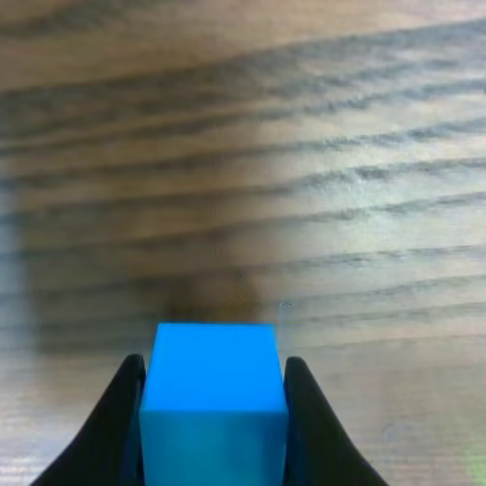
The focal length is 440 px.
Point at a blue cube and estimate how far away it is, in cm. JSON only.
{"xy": [215, 409], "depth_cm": 7.3}
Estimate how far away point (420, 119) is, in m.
0.09
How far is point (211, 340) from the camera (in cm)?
8.9
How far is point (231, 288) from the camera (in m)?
0.10
